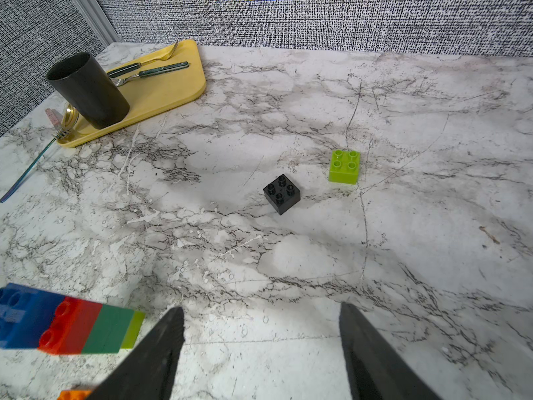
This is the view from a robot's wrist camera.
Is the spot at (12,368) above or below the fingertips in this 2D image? below
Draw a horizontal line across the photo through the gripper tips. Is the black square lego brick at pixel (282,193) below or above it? above
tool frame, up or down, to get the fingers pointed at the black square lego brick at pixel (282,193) down
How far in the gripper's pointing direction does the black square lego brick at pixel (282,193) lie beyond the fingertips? 0.17m
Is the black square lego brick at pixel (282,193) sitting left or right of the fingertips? right
